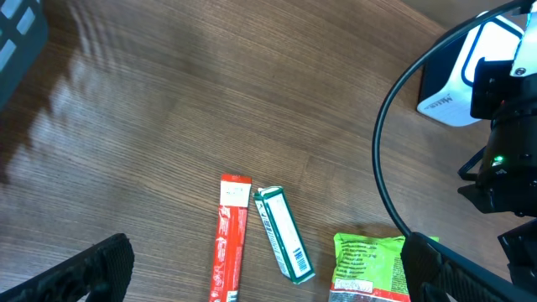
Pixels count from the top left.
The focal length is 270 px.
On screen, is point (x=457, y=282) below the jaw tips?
yes
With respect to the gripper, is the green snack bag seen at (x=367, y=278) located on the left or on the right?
right
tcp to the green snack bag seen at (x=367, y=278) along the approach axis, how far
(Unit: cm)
14.1
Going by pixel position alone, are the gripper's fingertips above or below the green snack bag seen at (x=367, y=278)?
above
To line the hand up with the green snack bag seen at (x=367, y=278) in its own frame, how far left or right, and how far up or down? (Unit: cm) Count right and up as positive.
11.2, -19.0
